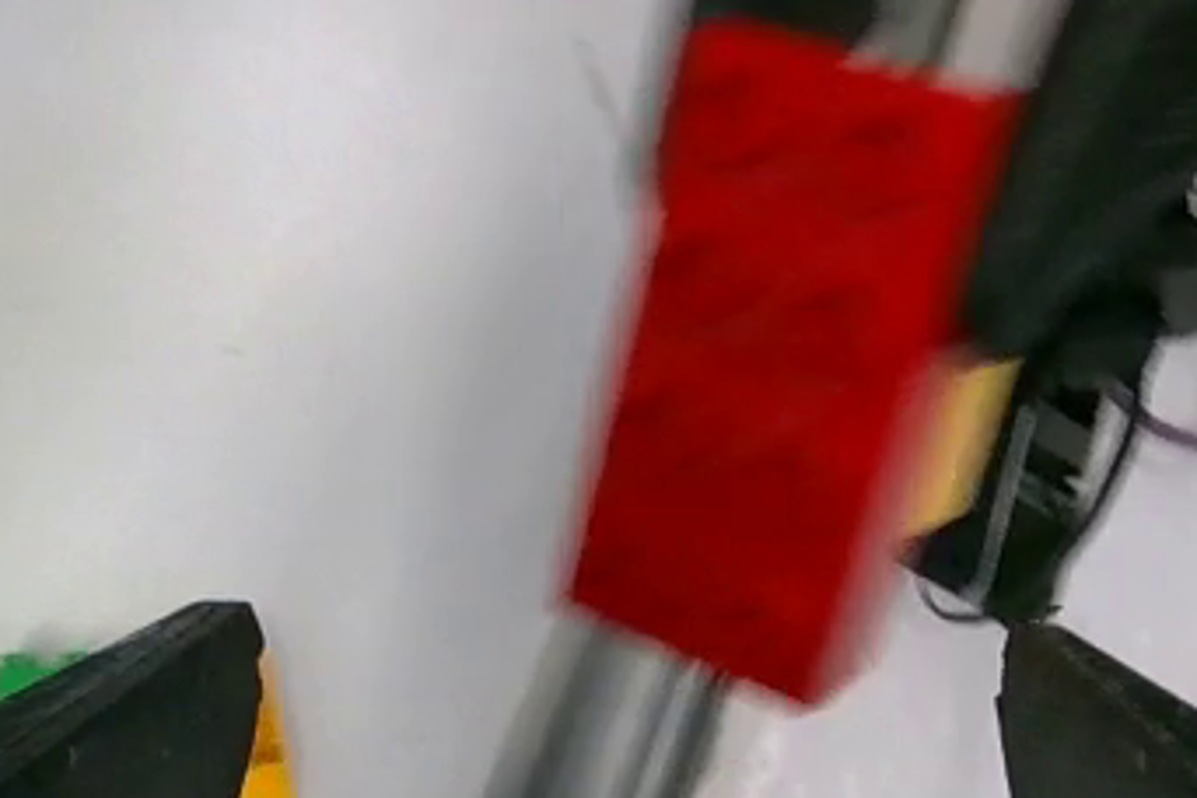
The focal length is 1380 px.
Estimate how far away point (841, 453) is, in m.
0.13
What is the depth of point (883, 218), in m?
0.13
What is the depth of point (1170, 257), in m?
0.43
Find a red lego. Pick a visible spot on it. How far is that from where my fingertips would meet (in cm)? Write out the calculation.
Where the fingertips would meet: pixel (619, 646), depth ~ 14.9 cm
Red lego: pixel (827, 180), depth ~ 13.1 cm
Forward = object depth - fingertip depth = 13.1 - 14.9 = -1.8 cm
Right of the fingertips ~ 2.1 cm
Down from the fingertips ~ -4.6 cm
Straight-line distance = sqrt(forward**2 + right**2 + down**2) = sqrt((-1.8)**2 + 2.1**2 + (-4.6)**2) = 5.4 cm
